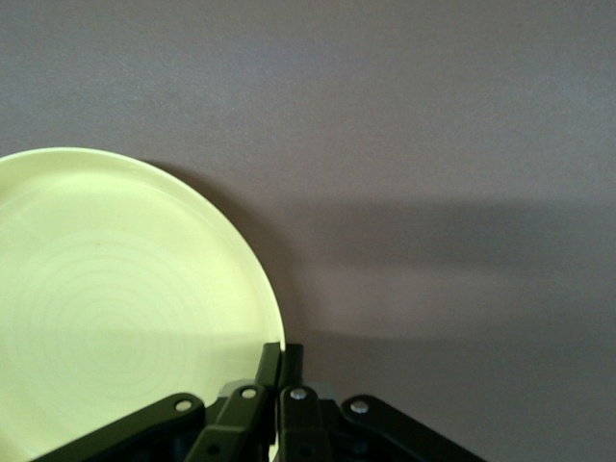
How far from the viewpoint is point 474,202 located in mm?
164

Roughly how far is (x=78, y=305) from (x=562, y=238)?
0.225m

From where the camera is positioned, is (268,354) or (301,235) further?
(301,235)

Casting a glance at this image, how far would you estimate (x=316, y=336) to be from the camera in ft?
0.581

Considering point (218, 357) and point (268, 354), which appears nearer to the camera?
point (268, 354)

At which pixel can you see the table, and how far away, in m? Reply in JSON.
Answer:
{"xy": [432, 144], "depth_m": 0.161}

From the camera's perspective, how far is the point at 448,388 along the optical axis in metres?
0.178

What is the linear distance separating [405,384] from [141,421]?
0.402 ft

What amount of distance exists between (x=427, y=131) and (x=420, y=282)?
6.7cm

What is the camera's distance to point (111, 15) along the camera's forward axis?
158 mm

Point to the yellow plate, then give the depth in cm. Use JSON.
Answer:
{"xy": [116, 309], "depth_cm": 17.4}

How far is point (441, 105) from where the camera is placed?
15.9cm

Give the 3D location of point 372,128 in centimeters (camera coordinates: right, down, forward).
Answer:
(2.7, -4.5, 16.1)

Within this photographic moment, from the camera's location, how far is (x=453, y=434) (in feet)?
0.597

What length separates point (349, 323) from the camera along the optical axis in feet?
0.575

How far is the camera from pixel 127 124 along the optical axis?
0.542ft

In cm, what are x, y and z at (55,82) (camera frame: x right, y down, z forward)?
(-11.3, -6.7, 16.4)

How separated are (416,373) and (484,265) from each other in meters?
0.061
